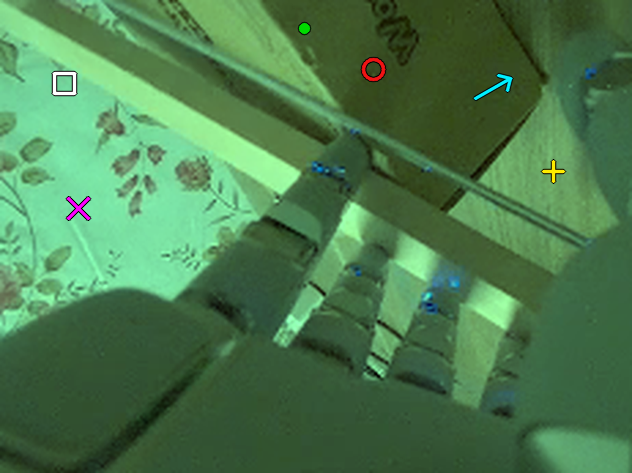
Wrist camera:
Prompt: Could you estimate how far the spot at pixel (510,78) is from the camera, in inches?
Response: Roughly 7.9 inches from the viewpoint.

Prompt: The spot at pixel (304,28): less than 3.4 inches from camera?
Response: no

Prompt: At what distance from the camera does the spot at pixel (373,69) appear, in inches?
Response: Its depth is about 7.4 inches.

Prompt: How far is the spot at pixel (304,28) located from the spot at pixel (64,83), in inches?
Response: roughly 16.6 inches

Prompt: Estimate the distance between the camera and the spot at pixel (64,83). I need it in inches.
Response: I'd say 21.7 inches.

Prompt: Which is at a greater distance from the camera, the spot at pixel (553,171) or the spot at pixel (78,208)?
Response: My answer is the spot at pixel (78,208).

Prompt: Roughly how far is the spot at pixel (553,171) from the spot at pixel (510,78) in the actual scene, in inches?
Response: Somewhere around 2.3 inches.

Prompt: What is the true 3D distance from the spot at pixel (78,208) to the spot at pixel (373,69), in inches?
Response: roughly 18.7 inches

